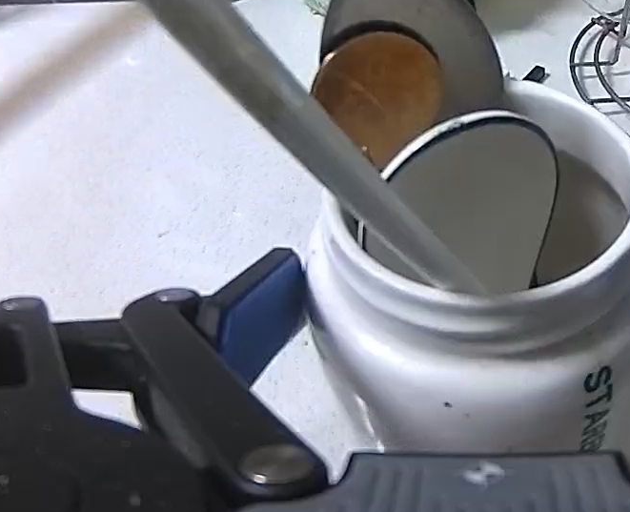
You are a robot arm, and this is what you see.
* **sensor-to-point at (383, 30) distance:** 12.0 centimeters
* **sensor-to-white ceramic mug at (476, 359) distance:** 11.8 centimeters
* **sensor-to-point at (3, 237) distance:** 34.4 centimeters
* **sensor-to-point at (412, 30) distance:** 11.9 centimeters
* **sensor-to-point at (491, 153) distance:** 12.0 centimeters
